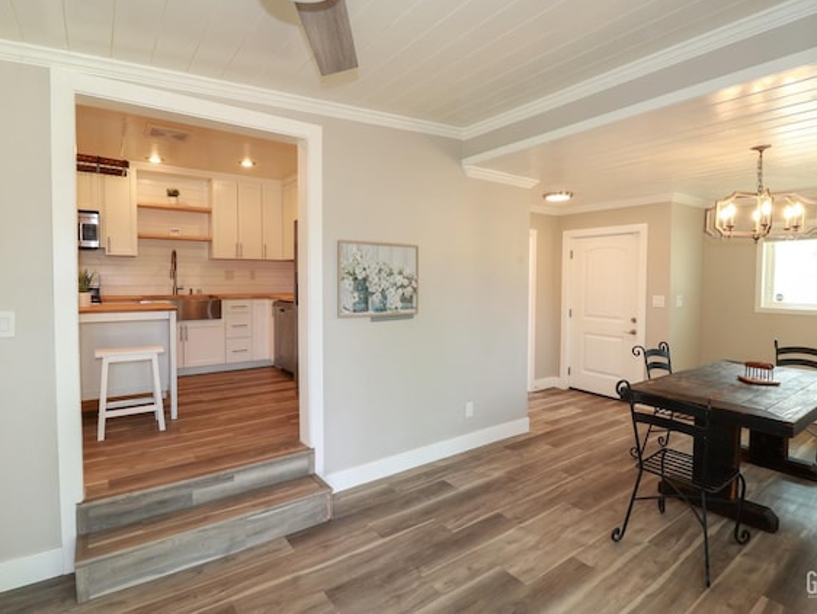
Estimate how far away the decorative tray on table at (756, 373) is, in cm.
323.5
